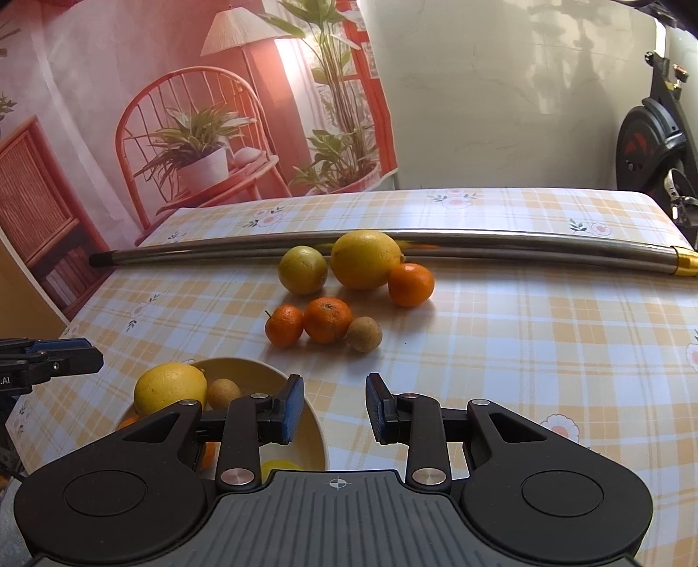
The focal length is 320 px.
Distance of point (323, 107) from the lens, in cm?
86.7 cm
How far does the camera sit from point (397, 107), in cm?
107.4 cm
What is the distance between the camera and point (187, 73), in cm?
57.9 cm
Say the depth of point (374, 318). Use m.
0.273 m
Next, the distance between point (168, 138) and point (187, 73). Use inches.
6.8 in
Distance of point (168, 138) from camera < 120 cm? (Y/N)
Y
